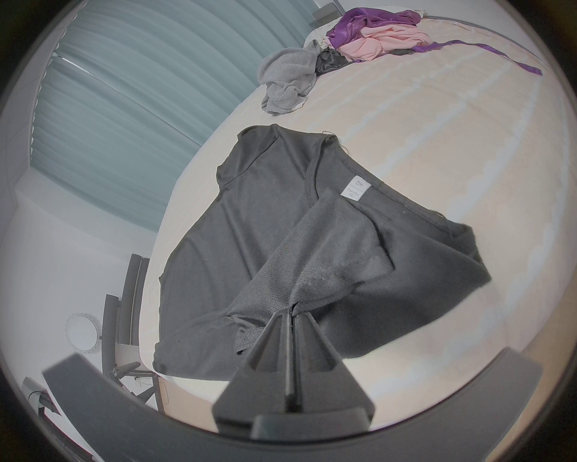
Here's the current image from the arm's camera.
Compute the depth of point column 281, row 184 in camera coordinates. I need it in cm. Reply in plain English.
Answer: In camera coordinates, point column 281, row 184 has a depth of 20.2 centimeters.
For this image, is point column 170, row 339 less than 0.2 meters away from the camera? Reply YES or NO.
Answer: NO.
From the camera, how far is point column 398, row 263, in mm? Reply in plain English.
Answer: From the viewpoint of this photo, point column 398, row 263 is 94 millimeters away.
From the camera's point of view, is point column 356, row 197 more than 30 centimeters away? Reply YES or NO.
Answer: NO.
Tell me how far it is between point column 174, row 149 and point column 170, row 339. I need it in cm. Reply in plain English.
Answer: Measured in 3D, the distance from point column 174, row 149 to point column 170, row 339 is 172.7 centimeters.
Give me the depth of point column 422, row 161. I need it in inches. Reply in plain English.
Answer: Relative to the camera, point column 422, row 161 sits at a depth of 4.2 inches.
